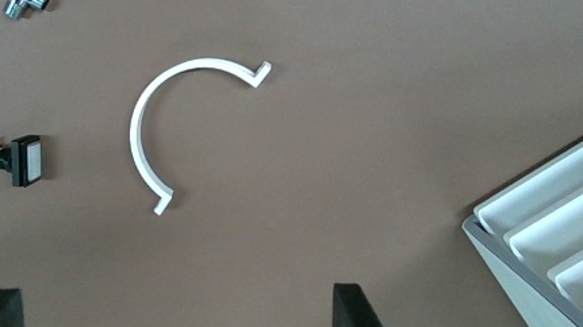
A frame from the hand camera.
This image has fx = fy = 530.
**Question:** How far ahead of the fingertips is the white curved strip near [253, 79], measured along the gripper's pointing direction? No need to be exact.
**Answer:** Roughly 15 inches

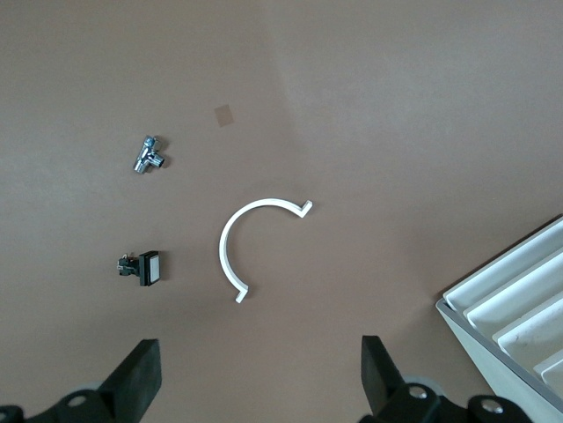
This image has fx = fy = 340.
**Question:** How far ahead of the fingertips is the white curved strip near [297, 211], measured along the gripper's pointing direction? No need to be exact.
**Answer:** Roughly 15 inches

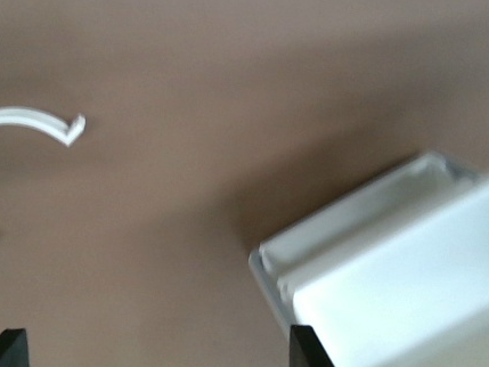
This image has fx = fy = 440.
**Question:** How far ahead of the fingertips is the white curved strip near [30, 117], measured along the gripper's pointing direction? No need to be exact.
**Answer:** Roughly 11 inches

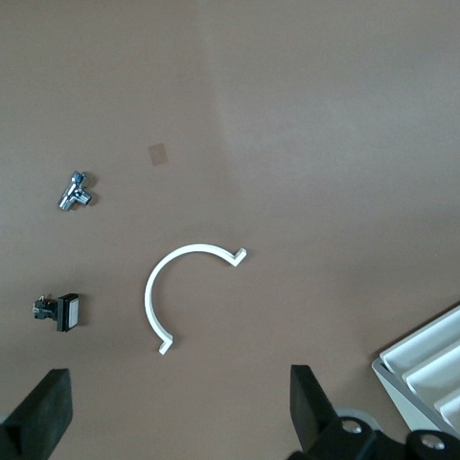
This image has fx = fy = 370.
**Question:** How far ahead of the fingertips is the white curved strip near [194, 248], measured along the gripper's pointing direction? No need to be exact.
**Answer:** Roughly 15 inches

